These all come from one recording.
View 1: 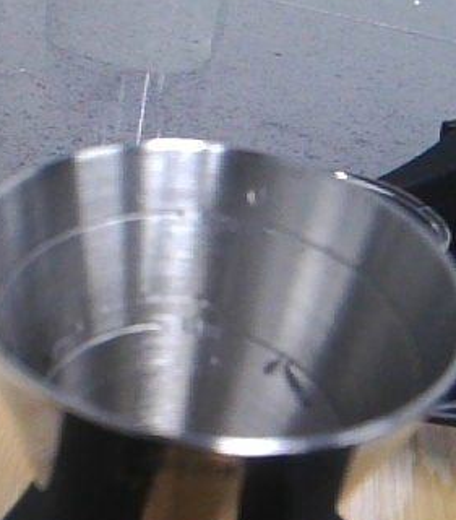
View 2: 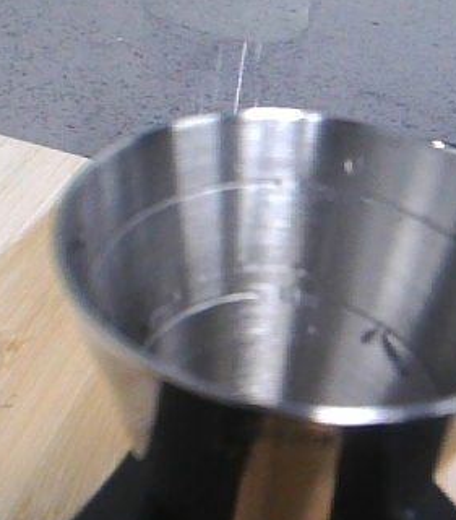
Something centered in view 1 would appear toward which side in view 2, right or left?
right
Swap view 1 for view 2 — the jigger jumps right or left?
right
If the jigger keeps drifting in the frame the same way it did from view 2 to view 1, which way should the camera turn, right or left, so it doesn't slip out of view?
left
